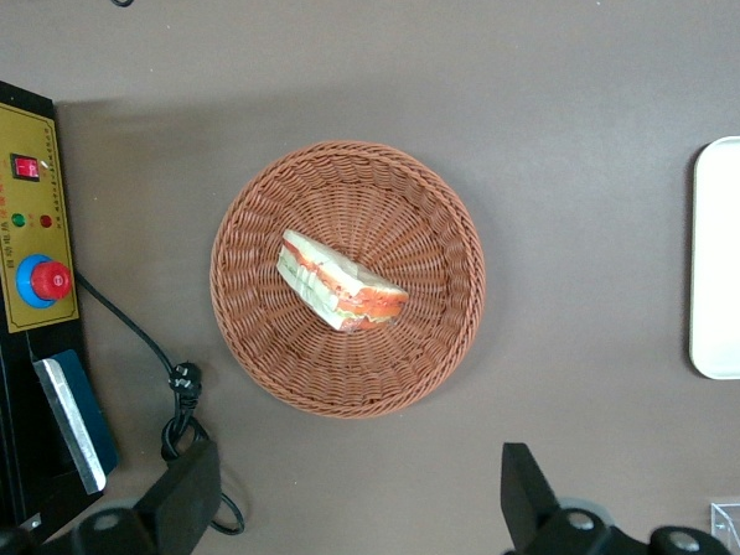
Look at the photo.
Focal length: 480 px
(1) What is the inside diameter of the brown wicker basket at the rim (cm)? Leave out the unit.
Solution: 27.4
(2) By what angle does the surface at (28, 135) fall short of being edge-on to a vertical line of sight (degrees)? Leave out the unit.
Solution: 3
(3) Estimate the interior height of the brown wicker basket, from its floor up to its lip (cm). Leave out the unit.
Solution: 4.4
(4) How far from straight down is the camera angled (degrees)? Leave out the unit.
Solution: 9
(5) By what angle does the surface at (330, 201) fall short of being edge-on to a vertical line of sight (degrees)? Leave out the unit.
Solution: 88
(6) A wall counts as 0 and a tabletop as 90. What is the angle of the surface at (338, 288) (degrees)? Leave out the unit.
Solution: 50
